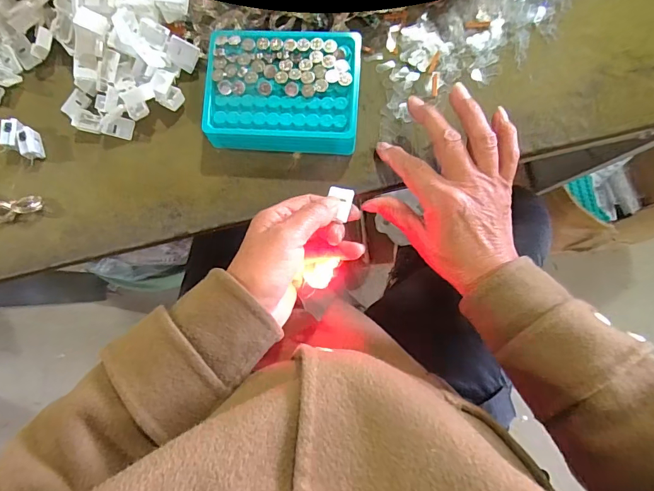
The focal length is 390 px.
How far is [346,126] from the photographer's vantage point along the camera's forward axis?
335 mm

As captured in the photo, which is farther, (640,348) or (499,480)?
(640,348)

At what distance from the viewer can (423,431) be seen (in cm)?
18.8

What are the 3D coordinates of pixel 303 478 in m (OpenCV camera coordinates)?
(-0.011, 0.103, 0.175)

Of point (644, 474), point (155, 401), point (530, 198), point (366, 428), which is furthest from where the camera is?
point (530, 198)

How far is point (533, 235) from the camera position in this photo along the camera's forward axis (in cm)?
43.9

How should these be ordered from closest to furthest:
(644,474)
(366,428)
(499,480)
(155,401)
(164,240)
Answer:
(499,480)
(366,428)
(155,401)
(644,474)
(164,240)

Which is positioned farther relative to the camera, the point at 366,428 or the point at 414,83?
the point at 414,83

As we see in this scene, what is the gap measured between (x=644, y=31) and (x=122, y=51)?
0.46 metres

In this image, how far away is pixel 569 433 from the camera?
29.5 cm

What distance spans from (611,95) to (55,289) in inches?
38.08

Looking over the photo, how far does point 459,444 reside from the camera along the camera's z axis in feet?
0.60

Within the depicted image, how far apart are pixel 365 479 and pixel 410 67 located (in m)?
0.34

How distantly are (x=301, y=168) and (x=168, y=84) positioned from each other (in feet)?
0.47

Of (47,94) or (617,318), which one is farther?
(617,318)

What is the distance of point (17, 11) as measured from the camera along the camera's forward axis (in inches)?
12.96

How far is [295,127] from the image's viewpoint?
334 mm

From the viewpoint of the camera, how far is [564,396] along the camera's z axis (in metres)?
0.29

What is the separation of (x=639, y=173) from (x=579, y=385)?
2.887 feet

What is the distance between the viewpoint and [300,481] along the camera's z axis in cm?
17.3

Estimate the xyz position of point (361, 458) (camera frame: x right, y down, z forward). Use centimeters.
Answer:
(1.5, 9.9, 18.6)

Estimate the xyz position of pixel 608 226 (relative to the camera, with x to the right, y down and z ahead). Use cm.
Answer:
(50.7, -3.4, 77.4)

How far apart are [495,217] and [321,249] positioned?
0.14 m
